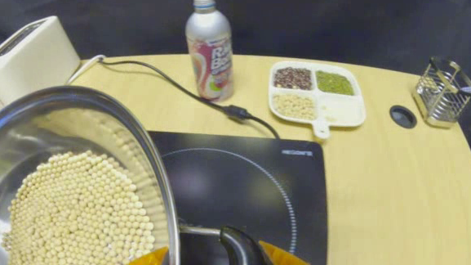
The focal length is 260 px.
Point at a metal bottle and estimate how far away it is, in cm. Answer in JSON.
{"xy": [210, 46], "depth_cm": 33.9}
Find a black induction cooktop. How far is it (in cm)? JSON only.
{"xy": [248, 190], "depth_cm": 27.4}
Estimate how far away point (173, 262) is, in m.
0.12
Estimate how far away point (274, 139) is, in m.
0.31
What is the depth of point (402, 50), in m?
0.48
